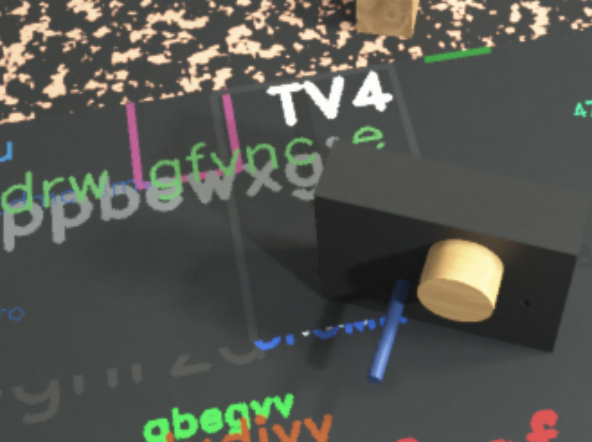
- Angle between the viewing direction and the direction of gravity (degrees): 34
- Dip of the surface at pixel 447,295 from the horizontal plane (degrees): 90
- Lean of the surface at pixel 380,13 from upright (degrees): 0
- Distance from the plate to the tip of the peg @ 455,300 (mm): 18
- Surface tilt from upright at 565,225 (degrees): 90
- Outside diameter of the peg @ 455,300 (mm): 30
